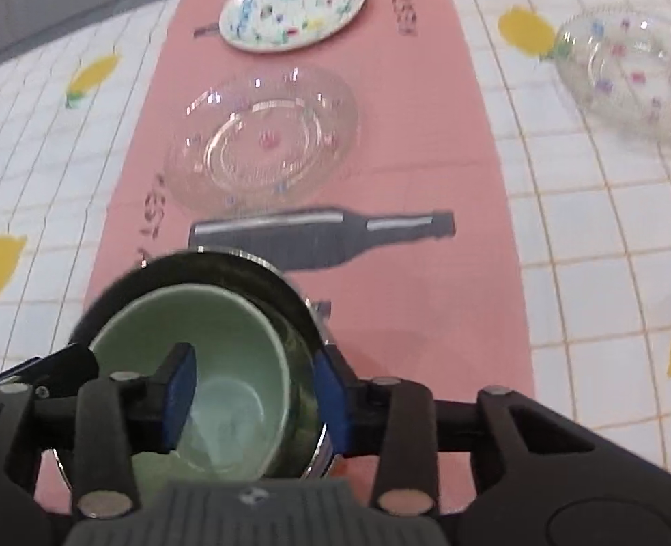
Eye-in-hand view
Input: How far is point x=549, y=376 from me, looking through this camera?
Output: Approximately 9.3 in.
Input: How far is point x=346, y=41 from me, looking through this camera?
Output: Approximately 15.2 in.
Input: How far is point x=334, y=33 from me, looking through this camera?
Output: Approximately 15.5 in.
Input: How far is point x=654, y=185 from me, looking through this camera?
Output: Approximately 10.6 in.
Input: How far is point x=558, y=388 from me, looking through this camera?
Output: Approximately 9.2 in.
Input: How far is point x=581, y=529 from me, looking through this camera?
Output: Approximately 2.1 in.
